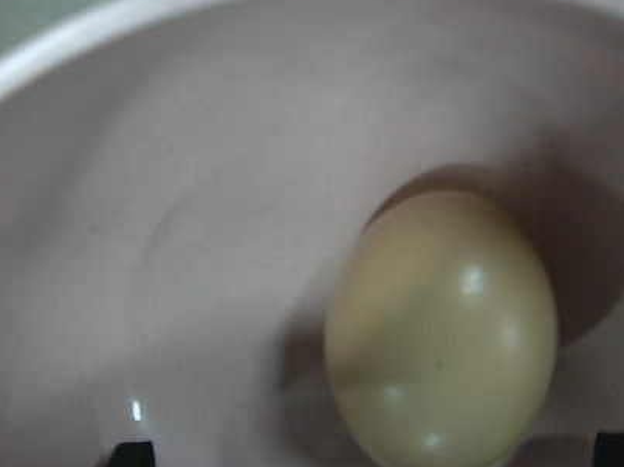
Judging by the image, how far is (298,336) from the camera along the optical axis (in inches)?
6.27

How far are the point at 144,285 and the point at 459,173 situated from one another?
0.069 m

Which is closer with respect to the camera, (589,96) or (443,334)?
(589,96)

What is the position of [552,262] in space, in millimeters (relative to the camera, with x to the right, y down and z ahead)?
(48, 6, 144)

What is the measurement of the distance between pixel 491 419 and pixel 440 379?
0.012 metres

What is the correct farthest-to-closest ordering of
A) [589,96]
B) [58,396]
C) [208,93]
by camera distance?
[58,396] > [208,93] > [589,96]

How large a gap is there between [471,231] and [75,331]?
0.267 feet

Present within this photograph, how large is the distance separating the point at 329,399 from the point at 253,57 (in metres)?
0.085

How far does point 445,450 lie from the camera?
0.423 ft

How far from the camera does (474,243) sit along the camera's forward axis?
0.127m

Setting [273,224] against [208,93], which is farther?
[273,224]

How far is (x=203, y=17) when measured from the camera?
0.273 ft

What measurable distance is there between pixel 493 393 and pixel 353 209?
46 millimetres

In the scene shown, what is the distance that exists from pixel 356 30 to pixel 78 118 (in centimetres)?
4.1

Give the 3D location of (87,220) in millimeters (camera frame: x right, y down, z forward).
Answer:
(-43, -3, 137)

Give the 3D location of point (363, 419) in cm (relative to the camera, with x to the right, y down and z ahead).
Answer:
(0.9, 3.4, 13.3)

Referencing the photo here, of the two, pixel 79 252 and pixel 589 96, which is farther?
pixel 79 252

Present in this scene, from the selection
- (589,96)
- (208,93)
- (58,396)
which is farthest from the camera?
(58,396)

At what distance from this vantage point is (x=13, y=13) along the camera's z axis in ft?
0.462

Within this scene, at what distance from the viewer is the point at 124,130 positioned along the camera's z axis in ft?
0.401

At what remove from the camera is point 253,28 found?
0.307ft

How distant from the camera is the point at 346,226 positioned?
0.150 m

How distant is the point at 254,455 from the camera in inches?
6.52
